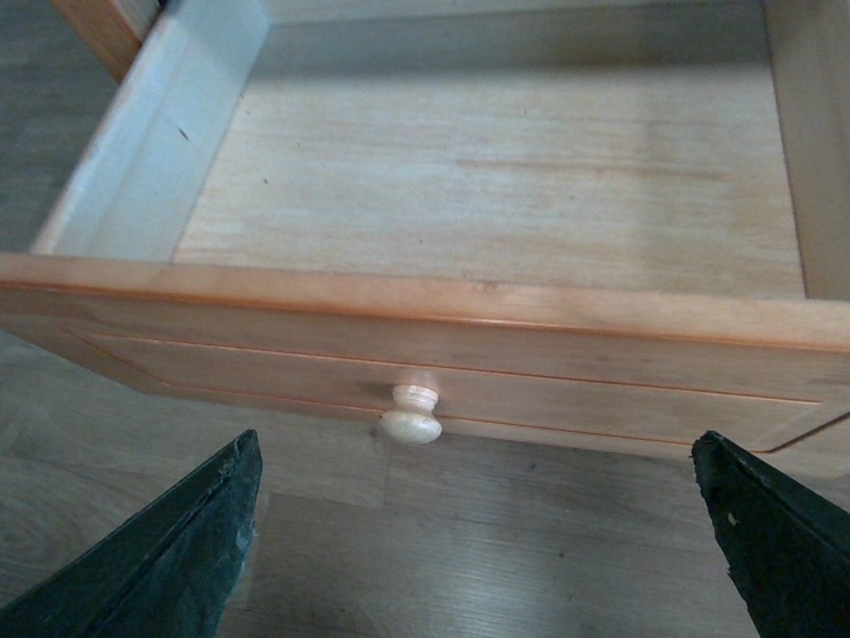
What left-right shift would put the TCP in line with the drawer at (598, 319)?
37 mm right
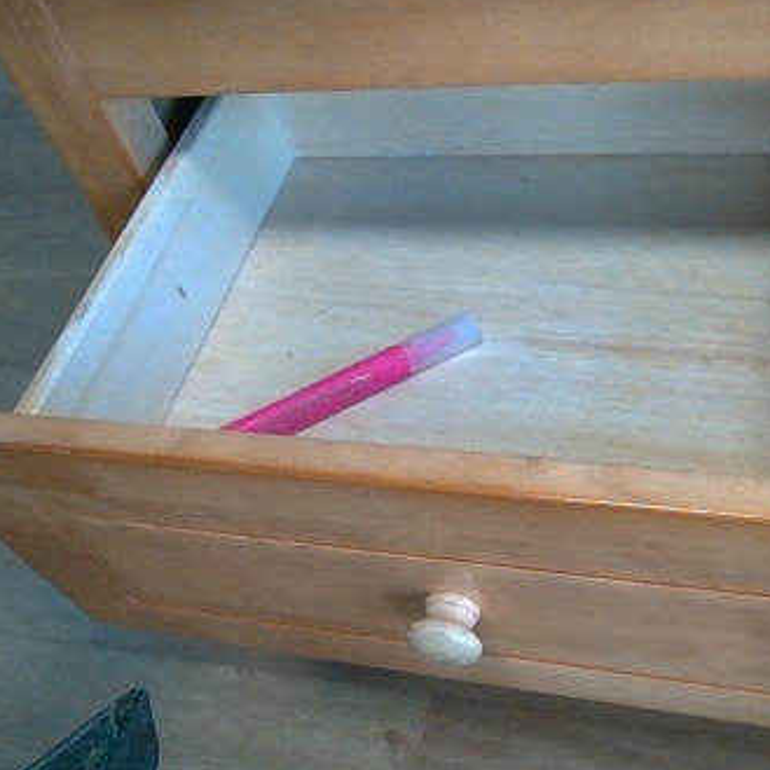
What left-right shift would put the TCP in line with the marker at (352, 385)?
51 mm left
